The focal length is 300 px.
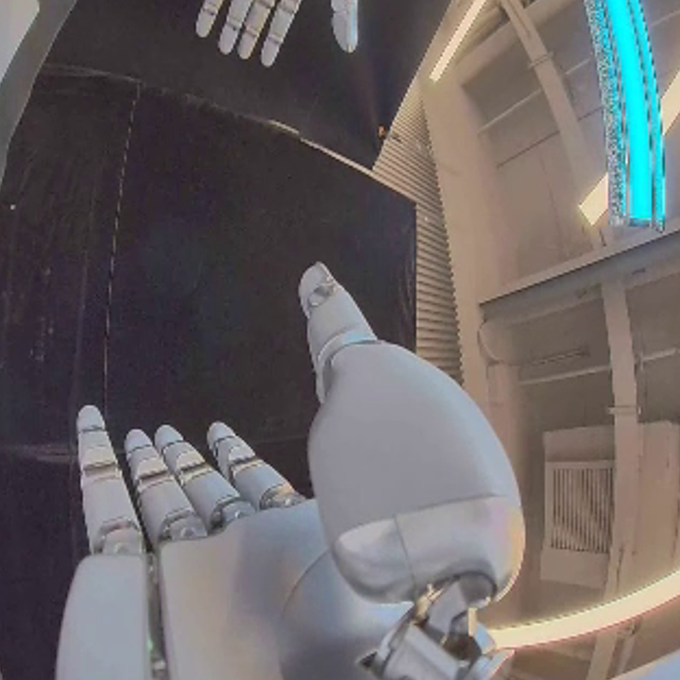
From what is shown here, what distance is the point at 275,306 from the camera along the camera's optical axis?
834 mm

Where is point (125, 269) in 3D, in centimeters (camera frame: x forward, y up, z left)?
(59.1, 13.9, 52.4)

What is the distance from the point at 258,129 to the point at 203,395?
652 millimetres

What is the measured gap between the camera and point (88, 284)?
0.54m

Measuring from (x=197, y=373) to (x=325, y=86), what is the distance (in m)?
0.83

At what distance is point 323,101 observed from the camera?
87.2 centimetres

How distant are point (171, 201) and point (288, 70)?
1.609ft

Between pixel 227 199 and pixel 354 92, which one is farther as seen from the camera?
pixel 354 92

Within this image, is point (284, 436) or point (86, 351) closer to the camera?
point (86, 351)

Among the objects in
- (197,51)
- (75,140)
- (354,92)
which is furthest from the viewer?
(354,92)

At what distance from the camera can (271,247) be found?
32.40 inches

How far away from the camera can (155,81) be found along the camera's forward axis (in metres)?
0.59

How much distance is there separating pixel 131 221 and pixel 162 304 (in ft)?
0.62

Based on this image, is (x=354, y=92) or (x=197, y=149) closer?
(x=197, y=149)

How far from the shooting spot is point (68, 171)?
47.5 centimetres

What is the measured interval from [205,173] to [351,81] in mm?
571

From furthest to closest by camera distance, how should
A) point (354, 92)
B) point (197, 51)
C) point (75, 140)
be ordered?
point (354, 92) → point (197, 51) → point (75, 140)

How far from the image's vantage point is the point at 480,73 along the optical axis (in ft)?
6.96

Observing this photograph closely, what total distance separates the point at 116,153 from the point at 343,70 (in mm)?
738

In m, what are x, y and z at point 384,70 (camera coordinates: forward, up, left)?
(0.896, 0.780, -0.180)

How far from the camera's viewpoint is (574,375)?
5.640 ft

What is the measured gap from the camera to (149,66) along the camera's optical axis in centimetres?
55.4

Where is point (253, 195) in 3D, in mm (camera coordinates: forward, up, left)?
(786, 337, 245)
